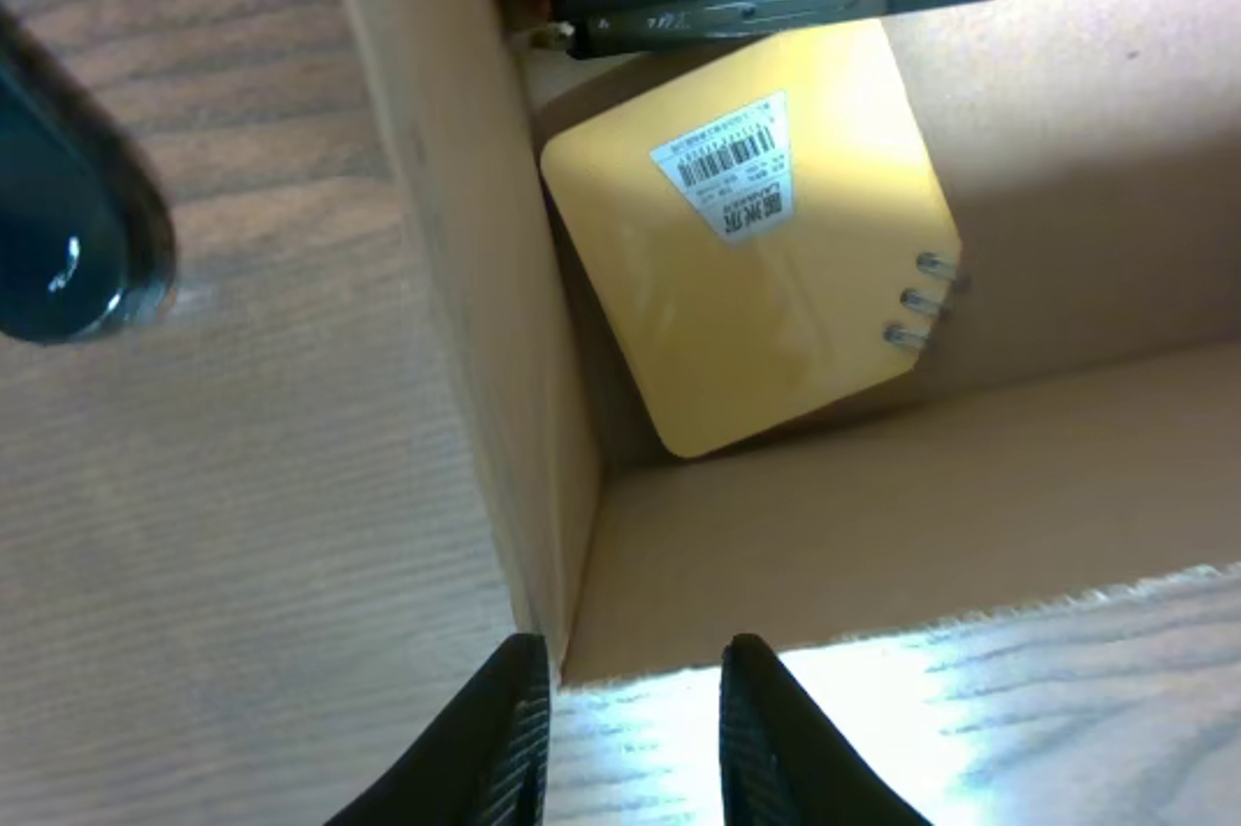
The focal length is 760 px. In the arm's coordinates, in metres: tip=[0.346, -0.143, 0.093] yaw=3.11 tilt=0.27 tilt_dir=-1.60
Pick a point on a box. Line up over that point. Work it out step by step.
Box: pixel (1114, 439)
Spot straight below the gripper: (621, 621)
Offset right in the picture ~ 0.094 m
Offset up in the picture ~ 0.020 m
Picture right, in the arm's axes = (cos(yaw), sin(yaw)) = (cos(3.11), sin(3.11)) = (-1.000, 0.032)
Picture up, in the arm's axes = (-sin(yaw), cos(yaw)) = (-0.032, -1.000)
Move = offset right * picture right + offset up * picture up = 0.094 * (-1.000, 0.032) + 0.020 * (-0.032, -1.000) = (-0.095, -0.017) m
Goal = tip + move = (0.346, -0.143) + (-0.095, -0.017) = (0.251, -0.160) m
Length of the move = sqrt((-0.095)**2 + (-0.017)**2) = 0.097 m
Lined up to begin with (within 0.02 m)? 0.097 >= 0.02, so no
